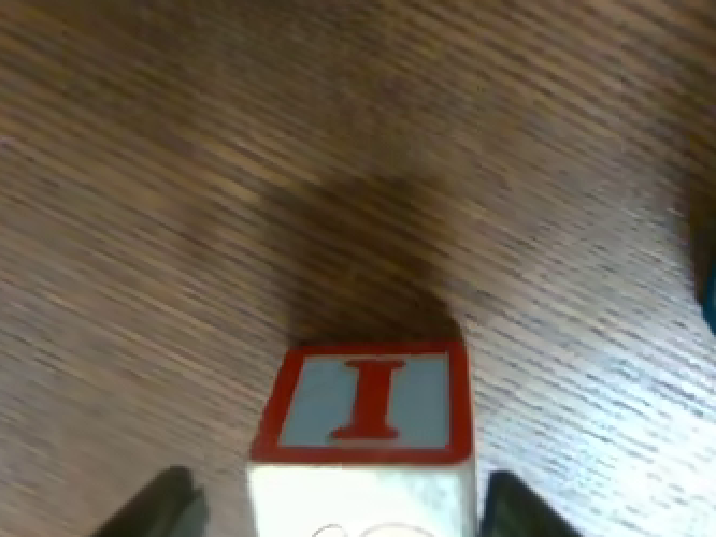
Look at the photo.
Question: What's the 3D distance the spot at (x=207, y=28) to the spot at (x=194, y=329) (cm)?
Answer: 5.0 centimeters.

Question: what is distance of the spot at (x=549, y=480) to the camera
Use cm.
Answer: 12.4 centimeters.

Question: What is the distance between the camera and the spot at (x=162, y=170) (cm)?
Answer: 10.8 centimeters.

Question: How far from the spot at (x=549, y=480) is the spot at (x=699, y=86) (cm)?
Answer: 6.9 centimeters.

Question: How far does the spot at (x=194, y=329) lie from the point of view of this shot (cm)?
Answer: 11.9 centimeters.

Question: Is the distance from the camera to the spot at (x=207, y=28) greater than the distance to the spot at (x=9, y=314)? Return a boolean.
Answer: False

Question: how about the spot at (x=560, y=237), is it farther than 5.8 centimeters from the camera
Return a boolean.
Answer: True

